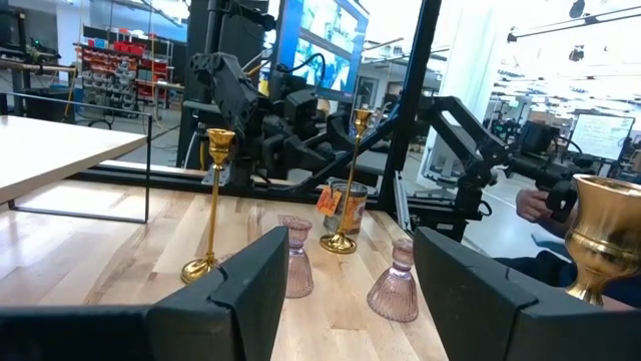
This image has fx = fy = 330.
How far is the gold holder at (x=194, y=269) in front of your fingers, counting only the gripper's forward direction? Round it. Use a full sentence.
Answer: The gripper's remaining advance to be level with the gold holder at (x=194, y=269) is 0.21 meters.
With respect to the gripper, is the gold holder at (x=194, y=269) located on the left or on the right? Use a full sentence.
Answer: Horizontally, the gold holder at (x=194, y=269) is offset from the gripper to the left.
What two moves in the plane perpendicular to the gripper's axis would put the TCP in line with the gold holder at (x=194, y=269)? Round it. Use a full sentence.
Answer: The in-plane displacement from the gripper axis to the gold holder at (x=194, y=269) amounts to 0.16 meters to the left and 0.16 meters down.
